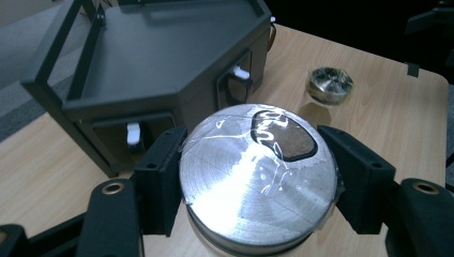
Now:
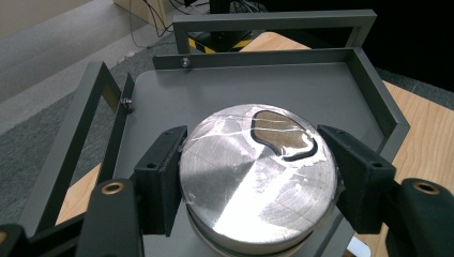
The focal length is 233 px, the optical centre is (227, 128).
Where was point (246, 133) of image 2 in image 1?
moved
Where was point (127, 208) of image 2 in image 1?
on the gripper
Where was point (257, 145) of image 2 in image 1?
moved
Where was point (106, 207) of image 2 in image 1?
on the gripper
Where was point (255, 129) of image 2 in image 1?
moved
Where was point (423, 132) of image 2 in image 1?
[327, 58]
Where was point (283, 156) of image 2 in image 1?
moved
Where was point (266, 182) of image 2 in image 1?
moved
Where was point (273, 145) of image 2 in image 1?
moved
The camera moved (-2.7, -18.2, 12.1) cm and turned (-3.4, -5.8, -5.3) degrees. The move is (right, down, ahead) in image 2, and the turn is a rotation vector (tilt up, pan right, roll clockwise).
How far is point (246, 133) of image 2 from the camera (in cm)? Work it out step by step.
Same point in image 1: it moved, so can't triangulate
Depth by eye: about 8.7 cm
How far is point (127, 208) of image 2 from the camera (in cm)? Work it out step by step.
Same point in image 1: it moves with the camera, so can't triangulate
Depth by eye: about 5.8 cm
